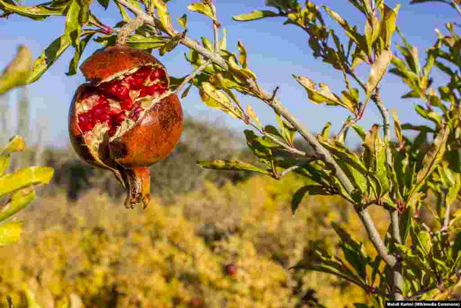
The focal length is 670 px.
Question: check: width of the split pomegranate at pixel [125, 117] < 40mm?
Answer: Nope.

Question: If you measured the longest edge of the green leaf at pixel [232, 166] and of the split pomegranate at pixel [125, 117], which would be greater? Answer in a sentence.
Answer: The larger object between the green leaf at pixel [232, 166] and the split pomegranate at pixel [125, 117] turns out to be the split pomegranate.

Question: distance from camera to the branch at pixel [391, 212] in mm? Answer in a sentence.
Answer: Relative to the camera, the branch at pixel [391, 212] sits at a depth of 525mm.

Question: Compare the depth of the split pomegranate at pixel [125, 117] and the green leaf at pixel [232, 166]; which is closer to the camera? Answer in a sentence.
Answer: Of the split pomegranate at pixel [125, 117] and the green leaf at pixel [232, 166], the one in front from the camera's view is the split pomegranate.

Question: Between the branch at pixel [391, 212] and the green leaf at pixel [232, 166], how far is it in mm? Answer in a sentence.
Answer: Measured in 3D, the distance from the green leaf at pixel [232, 166] to the branch at pixel [391, 212] is 132mm.

